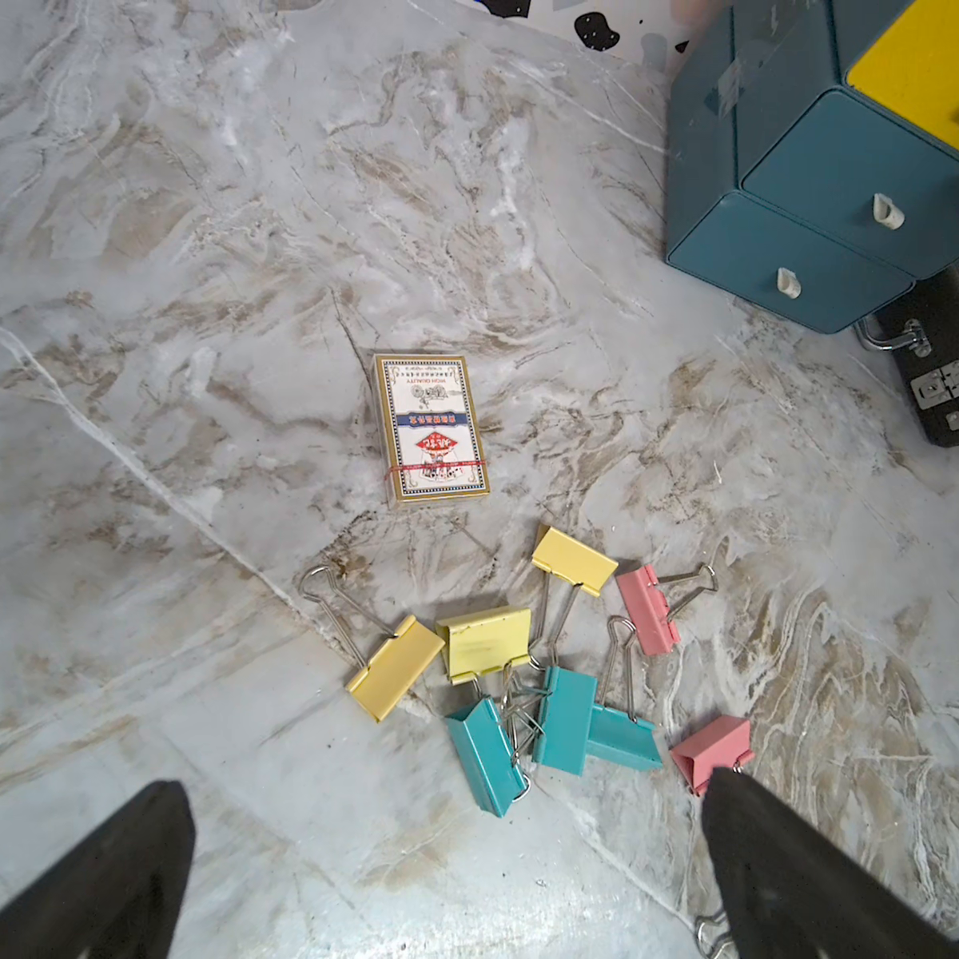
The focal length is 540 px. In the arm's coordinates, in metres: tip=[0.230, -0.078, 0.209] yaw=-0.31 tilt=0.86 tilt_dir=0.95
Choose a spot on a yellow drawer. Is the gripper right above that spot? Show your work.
Yellow drawer: pixel (955, 45)
Spot straight below the gripper: (314, 738)
Gap right in the image: about 0.296 m
Gap up in the image: about 0.336 m
Image right, in the arm's axes = (cos(yaw), sin(yaw)) = (cos(-0.31), sin(-0.31)) = (0.952, -0.305)
Image up, in the arm's axes = (-sin(yaw), cos(yaw)) = (0.305, 0.952)
Move = gap right * image right + gap up * image up = 0.296 * (0.952, -0.305) + 0.336 * (0.305, 0.952) = (0.384, 0.230) m
New position = tip + move = (0.230, -0.078) + (0.384, 0.230) = (0.614, 0.152) m
Distance to move = sqrt(0.384^2 + 0.230^2) = 0.448 m
Lined up (within 0.02 m)? 0.448 >= 0.02, so no
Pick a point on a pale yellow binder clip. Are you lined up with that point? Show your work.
Pale yellow binder clip: pixel (385, 677)
Spot straight below the gripper: (314, 738)
Gap right in the image: about 0.033 m
Gap up in the image: about 0.027 m
Image right, in the arm's axes = (cos(yaw), sin(yaw)) = (cos(-0.31), sin(-0.31)) = (0.952, -0.305)
Image up, in the arm's axes = (-sin(yaw), cos(yaw)) = (0.305, 0.952)
Move = gap right * image right + gap up * image up = 0.033 * (0.952, -0.305) + 0.027 * (0.305, 0.952) = (0.040, 0.016) m
New position = tip + move = (0.230, -0.078) + (0.040, 0.016) = (0.270, -0.062) m
Distance to move = sqrt(0.040^2 + 0.016^2) = 0.043 m
Lined up (within 0.02 m)? 0.043 >= 0.02, so no
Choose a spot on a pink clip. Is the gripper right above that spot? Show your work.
Pink clip: pixel (715, 747)
Spot straight below the gripper: (314, 738)
Gap right in the image: about 0.238 m
Gap up in the image: about -0.009 m
Image right, in the arm's axes = (cos(yaw), sin(yaw)) = (cos(-0.31), sin(-0.31)) = (0.952, -0.305)
Image up, in the arm's axes = (-sin(yaw), cos(yaw)) = (0.305, 0.952)
Move = gap right * image right + gap up * image up = 0.238 * (0.952, -0.305) + (-0.009) * (0.305, 0.952) = (0.224, -0.081) m
New position = tip + move = (0.230, -0.078) + (0.224, -0.081) = (0.454, -0.159) m
Distance to move = sqrt(0.224^2 + (-0.081)^2) = 0.238 m
Lined up (within 0.02 m)? 0.238 >= 0.02, so no
